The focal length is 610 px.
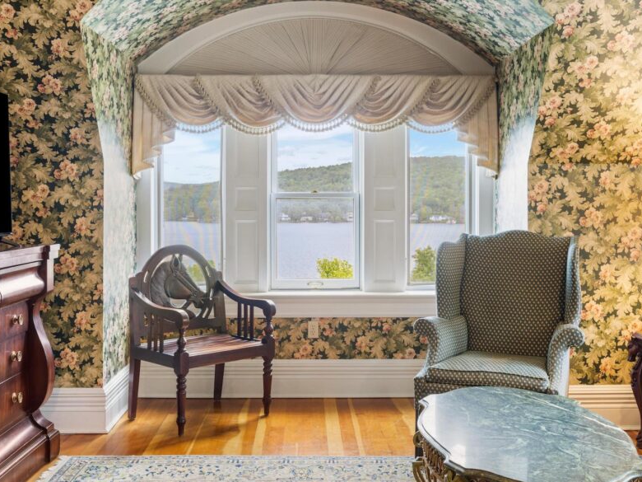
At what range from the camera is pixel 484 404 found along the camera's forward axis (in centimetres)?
229

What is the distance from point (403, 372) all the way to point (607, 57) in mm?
2242

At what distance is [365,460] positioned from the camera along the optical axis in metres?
2.96

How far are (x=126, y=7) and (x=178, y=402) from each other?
212 cm

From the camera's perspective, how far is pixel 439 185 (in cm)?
421

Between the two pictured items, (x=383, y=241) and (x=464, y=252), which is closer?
(x=464, y=252)

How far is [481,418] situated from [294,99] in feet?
8.05

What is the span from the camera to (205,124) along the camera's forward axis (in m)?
3.93

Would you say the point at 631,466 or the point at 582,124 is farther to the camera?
the point at 582,124

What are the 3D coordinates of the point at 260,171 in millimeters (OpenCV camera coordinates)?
(-408, -466, 4105)

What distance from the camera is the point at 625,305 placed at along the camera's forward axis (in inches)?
137

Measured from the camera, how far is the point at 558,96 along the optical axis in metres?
3.27

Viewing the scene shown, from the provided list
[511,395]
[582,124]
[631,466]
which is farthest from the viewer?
[582,124]

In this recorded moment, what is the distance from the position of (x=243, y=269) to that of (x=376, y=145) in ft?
4.03

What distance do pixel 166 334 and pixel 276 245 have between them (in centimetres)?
94

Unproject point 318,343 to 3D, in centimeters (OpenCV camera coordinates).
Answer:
(-1, 68, 409)

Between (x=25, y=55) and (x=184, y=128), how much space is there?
107 centimetres

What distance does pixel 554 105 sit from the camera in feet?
10.8

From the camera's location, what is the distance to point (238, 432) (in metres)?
3.36

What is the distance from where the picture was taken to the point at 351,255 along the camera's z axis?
4.23 meters

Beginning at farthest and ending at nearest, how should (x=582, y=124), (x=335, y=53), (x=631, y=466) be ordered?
(x=335, y=53)
(x=582, y=124)
(x=631, y=466)

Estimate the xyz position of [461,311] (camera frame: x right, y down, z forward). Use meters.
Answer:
(0.77, 0.39, 3.38)

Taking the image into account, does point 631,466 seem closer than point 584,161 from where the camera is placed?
Yes
